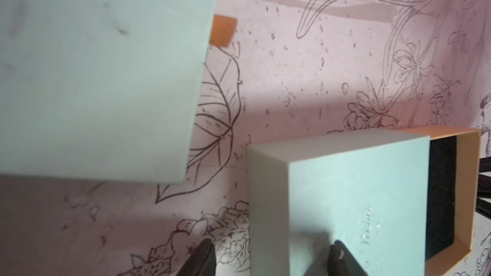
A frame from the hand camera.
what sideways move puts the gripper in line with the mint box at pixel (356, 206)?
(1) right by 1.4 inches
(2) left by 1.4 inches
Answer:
1
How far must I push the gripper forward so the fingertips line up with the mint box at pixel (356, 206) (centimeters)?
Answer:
1.0 centimeters
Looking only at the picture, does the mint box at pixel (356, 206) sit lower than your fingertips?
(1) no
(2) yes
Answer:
1
